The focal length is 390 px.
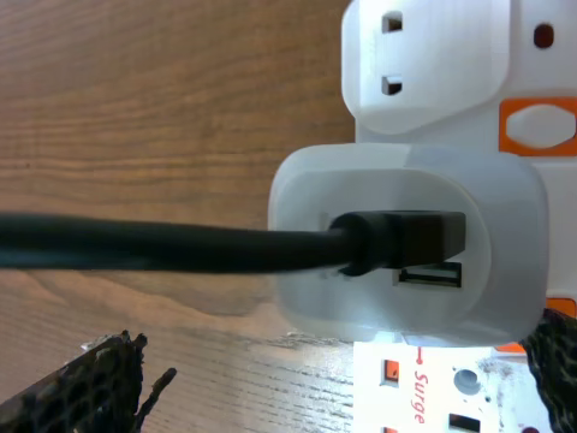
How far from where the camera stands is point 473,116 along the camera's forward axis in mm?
103

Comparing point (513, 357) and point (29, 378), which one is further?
point (29, 378)

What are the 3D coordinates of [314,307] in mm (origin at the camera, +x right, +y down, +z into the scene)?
(7, 23, 97)

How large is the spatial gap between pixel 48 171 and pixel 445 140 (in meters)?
0.242

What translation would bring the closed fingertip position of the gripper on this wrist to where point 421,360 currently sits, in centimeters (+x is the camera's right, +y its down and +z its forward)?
(3.3, 1.0, 2.2)

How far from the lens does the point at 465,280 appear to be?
78 mm

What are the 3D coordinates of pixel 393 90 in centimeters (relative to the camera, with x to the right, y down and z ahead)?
(3.1, -3.7, 11.3)

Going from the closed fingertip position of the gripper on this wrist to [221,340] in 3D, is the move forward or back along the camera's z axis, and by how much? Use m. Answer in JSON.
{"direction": "forward", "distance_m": 0.096}

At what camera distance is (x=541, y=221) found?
75 mm

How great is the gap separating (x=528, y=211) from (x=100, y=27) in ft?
0.775

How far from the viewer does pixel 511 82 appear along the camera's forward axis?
0.323 ft

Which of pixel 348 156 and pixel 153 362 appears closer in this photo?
pixel 348 156

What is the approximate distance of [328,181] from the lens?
9.3 cm

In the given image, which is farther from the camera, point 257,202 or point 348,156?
point 257,202

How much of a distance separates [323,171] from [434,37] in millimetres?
52

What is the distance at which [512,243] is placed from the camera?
2.95 inches

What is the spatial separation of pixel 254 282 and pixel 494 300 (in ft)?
0.385

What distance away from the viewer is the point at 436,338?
8.5 centimetres

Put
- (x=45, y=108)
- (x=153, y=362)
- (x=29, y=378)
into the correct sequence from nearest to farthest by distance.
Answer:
(x=153, y=362) → (x=45, y=108) → (x=29, y=378)

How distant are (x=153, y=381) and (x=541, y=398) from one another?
0.194 metres

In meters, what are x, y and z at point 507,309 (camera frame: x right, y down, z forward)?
(0.046, 0.019, 0.077)

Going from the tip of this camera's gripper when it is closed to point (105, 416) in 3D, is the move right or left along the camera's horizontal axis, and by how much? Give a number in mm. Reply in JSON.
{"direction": "left", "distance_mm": 47}

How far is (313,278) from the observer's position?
0.320 feet

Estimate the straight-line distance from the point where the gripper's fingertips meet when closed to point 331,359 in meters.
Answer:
0.071

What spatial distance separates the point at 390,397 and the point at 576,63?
0.111 meters

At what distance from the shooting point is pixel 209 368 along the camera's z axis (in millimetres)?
195

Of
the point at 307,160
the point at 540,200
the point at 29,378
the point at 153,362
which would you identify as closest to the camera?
the point at 540,200
